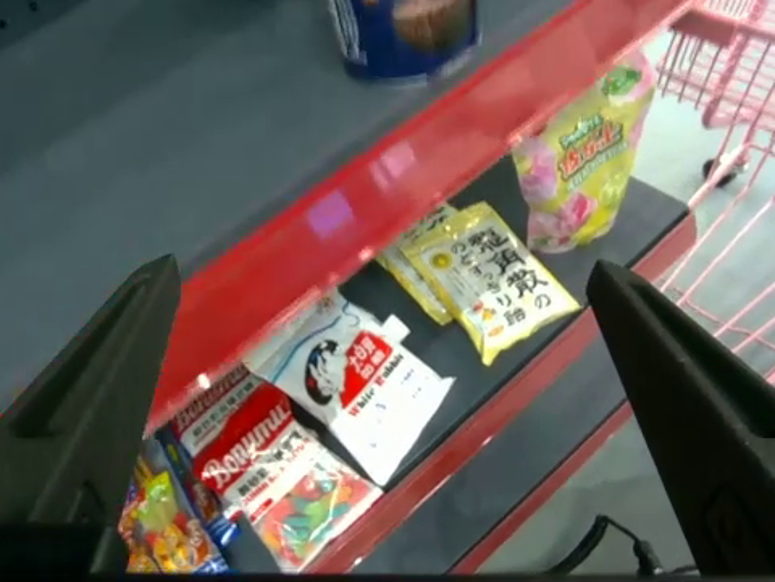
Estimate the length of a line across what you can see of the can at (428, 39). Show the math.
Actual size ~ 6.0 cm
Endpoints: (339, 39), (477, 39)
Size in the image = 477 - 339 = 138 px
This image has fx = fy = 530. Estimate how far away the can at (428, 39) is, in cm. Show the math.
Depth = focal length * actual size / size in the image = 530 * 6.0 / 138 = 23.0 cm
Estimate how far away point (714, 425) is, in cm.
8.5
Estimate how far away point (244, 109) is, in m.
0.26
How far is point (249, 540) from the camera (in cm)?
55.1
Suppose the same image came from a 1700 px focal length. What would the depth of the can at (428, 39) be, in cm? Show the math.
Depth = focal length * actual size / size in the image = 1700 * 6.0 / 138 = 73.9 cm
